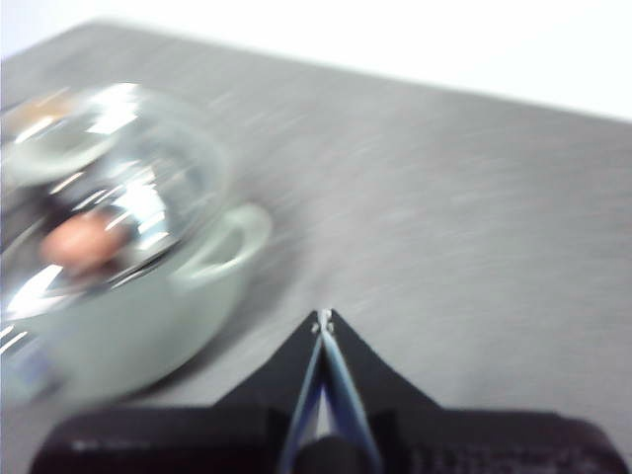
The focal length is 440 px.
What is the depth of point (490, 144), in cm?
62.4
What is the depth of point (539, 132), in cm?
64.5
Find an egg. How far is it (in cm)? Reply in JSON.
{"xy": [82, 244], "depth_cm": 37.1}
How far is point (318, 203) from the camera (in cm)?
53.4
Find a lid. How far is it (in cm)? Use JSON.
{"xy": [115, 173], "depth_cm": 43.3}
